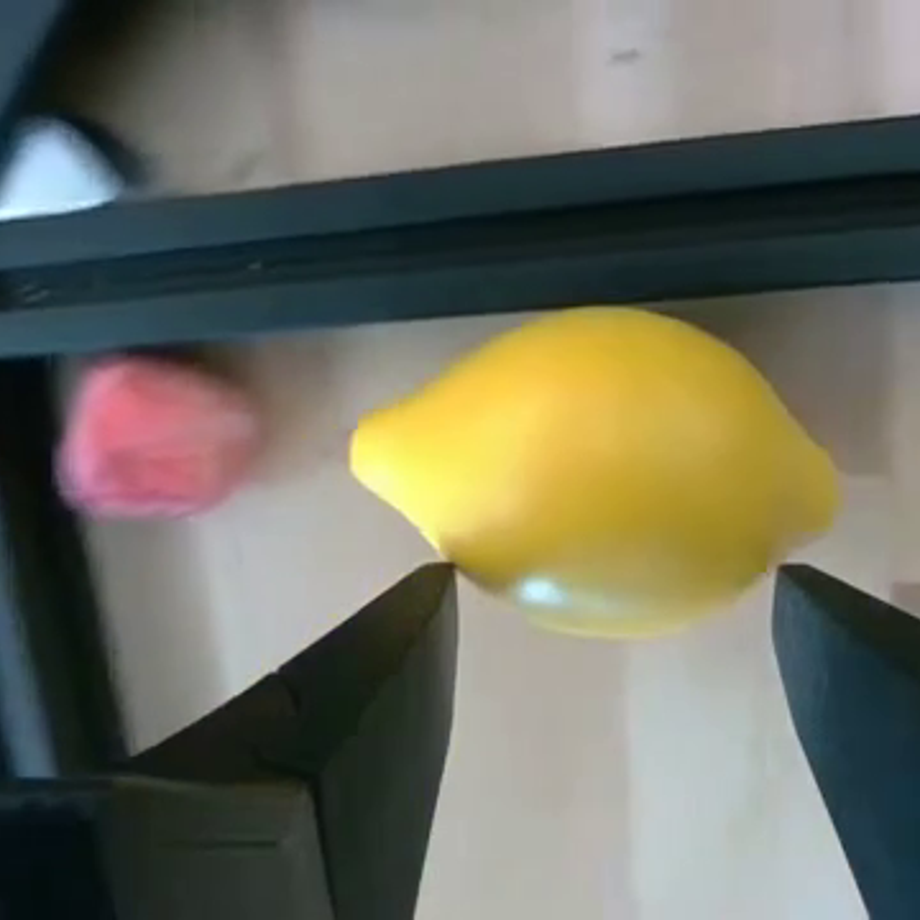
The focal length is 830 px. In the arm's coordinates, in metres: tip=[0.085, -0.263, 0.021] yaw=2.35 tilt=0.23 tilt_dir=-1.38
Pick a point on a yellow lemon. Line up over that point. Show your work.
Yellow lemon: at (599, 463)
Going straight down, the gripper lands at: (640, 604)
Gap right in the image ≈ -0.005 m
Gap up in the image ≈ 0.020 m
Image right, in the arm's axes = (cos(yaw), sin(yaw)) = (cos(2.35), sin(2.35)) = (-0.703, 0.711)
Image up, in the arm's axes = (-sin(yaw), cos(yaw)) = (-0.711, -0.703)
Move = gap right × image right + gap up × image up = -0.005 × (-0.703, 0.711) + 0.020 × (-0.711, -0.703) = (-0.011, -0.018) m
Goal = tip + move = (0.085, -0.263) + (-0.011, -0.018) = (0.074, -0.281) m
Distance to move = √((-0.011)² + (-0.018)²) = 0.021 m
Already lined up (within 0.02 m)? 0.021 ≥ 0.02, so no
